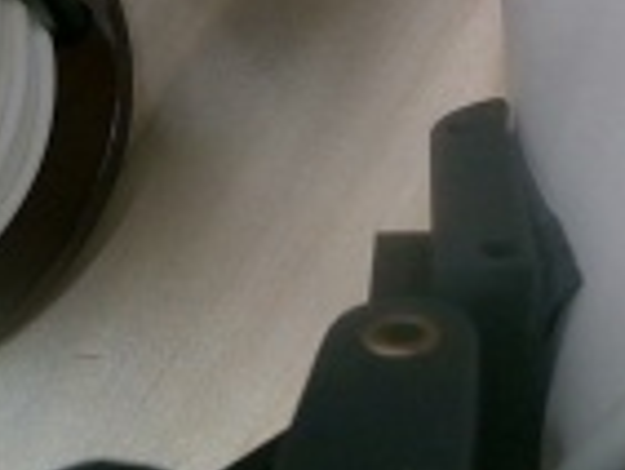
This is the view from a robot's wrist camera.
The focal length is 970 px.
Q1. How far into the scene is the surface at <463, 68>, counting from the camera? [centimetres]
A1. Its depth is about 17.6 centimetres.

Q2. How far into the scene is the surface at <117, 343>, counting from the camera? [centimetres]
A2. Its depth is about 17.6 centimetres.

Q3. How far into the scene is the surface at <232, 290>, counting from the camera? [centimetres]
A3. Its depth is about 17.6 centimetres.

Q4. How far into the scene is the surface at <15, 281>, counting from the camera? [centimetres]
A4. Its depth is about 16.7 centimetres.

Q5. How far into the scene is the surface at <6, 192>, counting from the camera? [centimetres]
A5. Its depth is about 16.0 centimetres.

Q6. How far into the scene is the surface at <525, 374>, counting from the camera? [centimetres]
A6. Its depth is about 7.7 centimetres.

